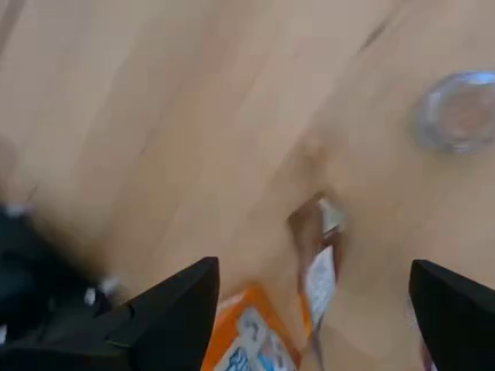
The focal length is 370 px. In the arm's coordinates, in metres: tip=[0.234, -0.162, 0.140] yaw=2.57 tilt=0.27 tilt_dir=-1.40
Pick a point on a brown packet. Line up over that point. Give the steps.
Brown packet: pixel (317, 218)
Spot straight below the gripper: (331, 218)
Offset right in the image ~ -0.007 m
Offset up in the image ~ 0.002 m
Image right, in the arm's axes = (cos(yaw), sin(yaw)) = (cos(2.57), sin(2.57)) = (-0.841, 0.541)
Image up, in the arm's axes = (-sin(yaw), cos(yaw)) = (-0.541, -0.841)
Move = offset right * image right + offset up * image up = -0.007 * (-0.841, 0.541) + 0.002 * (-0.541, -0.841) = (0.005, -0.005) m
New position = tip + move = (0.234, -0.162) + (0.005, -0.005) = (0.239, -0.167) m
Length of the move = sqrt(0.005**2 + (-0.005)**2) = 0.007 m
Lined up already (within 0.02 m)? 0.007 < 0.02, so yes
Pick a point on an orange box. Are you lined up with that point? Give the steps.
Orange box: pixel (250, 362)
Spot straight below the gripper: (331, 218)
Offset right in the image ~ -0.046 m
Offset up in the image ~ -0.088 m
Image right, in the arm's axes = (cos(yaw), sin(yaw)) = (cos(2.57), sin(2.57)) = (-0.841, 0.541)
Image up, in the arm's axes = (-sin(yaw), cos(yaw)) = (-0.541, -0.841)
Move = offset right * image right + offset up * image up = -0.046 * (-0.841, 0.541) + (-0.088) * (-0.541, -0.841) = (0.086, 0.049) m
New position = tip + move = (0.234, -0.162) + (0.086, 0.049) = (0.320, -0.113) m
Length of the move = sqrt(0.086**2 + 0.049**2) = 0.099 m
Lined up (within 0.02 m)? 0.099 >= 0.02, so no
